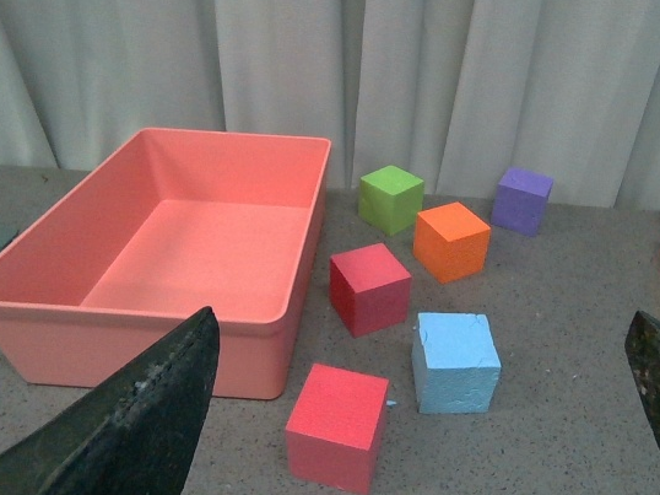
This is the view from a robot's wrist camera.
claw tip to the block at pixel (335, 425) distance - 258 mm
